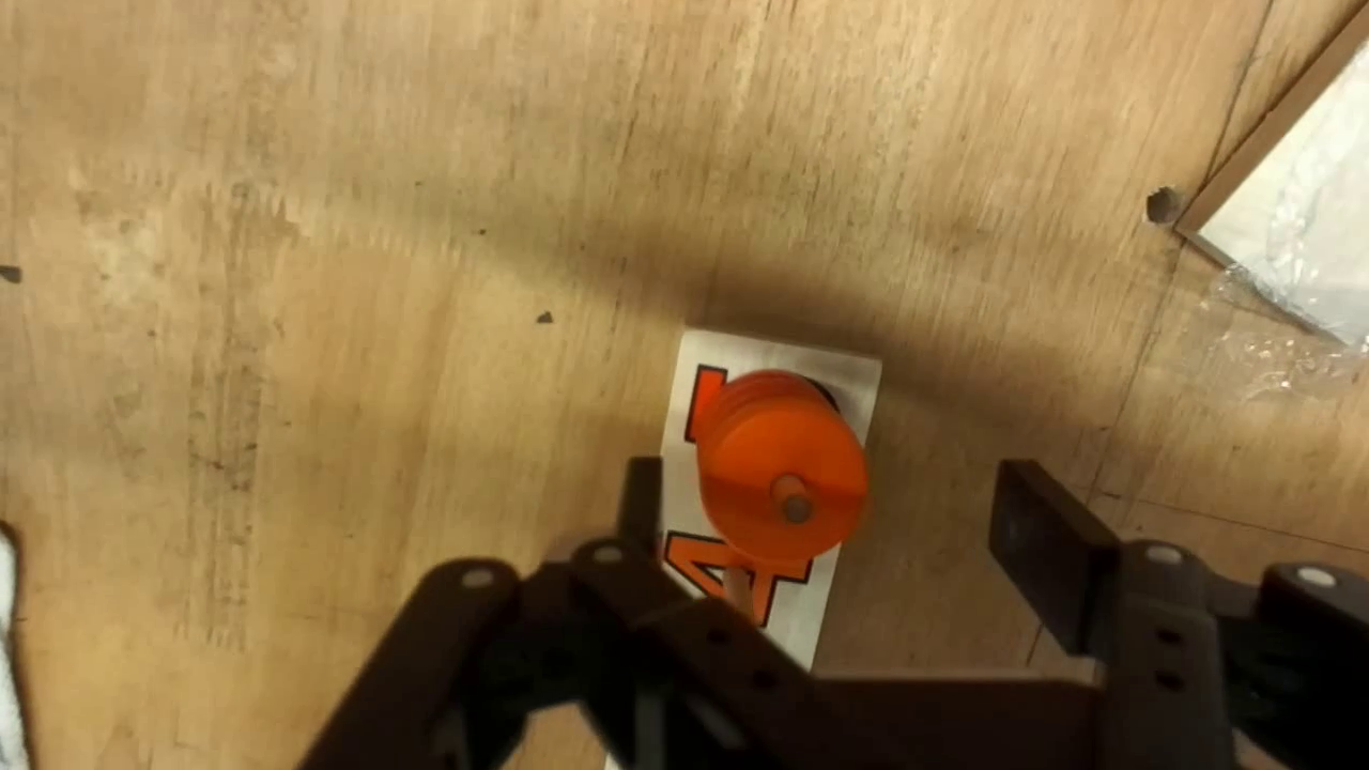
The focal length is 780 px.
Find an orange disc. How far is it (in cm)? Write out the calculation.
Pixel: (782, 456)
Edge pixels: (700, 475), (864, 458)
Span in pixels = √((864 - 700)² + (475 - 458)²) = 165 px
Actual span ≈ 3.6 cm
Depth = focal length · actual span / span in pixels = 780 · 3.6 / 165 = 17.0 cm
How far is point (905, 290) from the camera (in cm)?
21.1
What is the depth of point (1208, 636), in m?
0.09
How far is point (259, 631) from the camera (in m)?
0.23
